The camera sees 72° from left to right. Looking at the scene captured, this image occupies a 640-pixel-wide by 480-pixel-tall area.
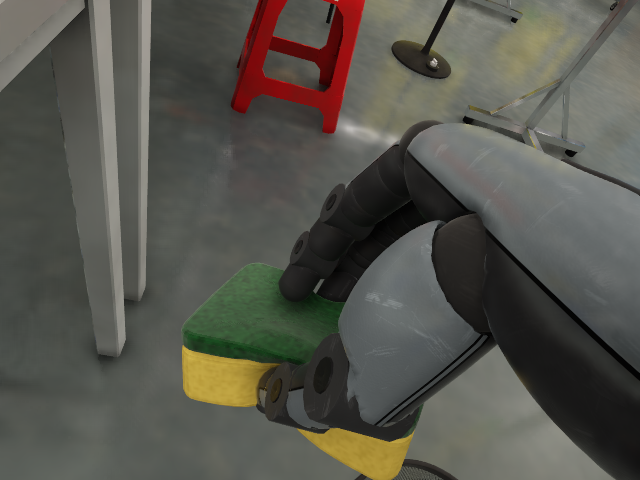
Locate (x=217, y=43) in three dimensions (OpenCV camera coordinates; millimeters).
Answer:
(-403, -772, 1720)

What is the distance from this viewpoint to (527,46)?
9.472 ft

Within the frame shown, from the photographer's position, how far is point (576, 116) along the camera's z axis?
7.798 feet

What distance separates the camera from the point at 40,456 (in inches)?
28.51

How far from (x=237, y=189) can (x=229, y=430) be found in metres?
0.66

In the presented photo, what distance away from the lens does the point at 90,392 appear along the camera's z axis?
2.647 feet

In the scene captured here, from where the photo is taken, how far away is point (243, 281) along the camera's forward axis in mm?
201

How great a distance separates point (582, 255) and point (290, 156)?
138.7 centimetres

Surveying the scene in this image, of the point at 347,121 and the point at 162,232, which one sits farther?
the point at 347,121

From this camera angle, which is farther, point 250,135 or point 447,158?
point 250,135

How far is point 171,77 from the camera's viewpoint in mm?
1489

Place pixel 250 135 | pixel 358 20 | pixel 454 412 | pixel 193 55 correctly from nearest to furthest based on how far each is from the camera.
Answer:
pixel 454 412 → pixel 358 20 → pixel 250 135 → pixel 193 55

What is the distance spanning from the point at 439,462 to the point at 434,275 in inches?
38.82

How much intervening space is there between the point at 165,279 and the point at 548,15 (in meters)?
3.90

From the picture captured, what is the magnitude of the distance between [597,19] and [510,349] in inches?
201.09

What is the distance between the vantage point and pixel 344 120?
1.65m

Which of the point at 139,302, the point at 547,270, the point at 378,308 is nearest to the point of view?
the point at 547,270

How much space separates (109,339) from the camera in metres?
0.80

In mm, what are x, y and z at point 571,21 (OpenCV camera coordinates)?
(2112, -1835, 3673)

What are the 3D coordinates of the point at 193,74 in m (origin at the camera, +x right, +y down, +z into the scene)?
(-0.445, -0.582, 1.539)

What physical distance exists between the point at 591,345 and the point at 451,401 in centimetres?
107.0

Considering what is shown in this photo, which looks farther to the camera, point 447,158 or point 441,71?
point 441,71

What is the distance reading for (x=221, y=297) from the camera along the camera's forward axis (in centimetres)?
18.9
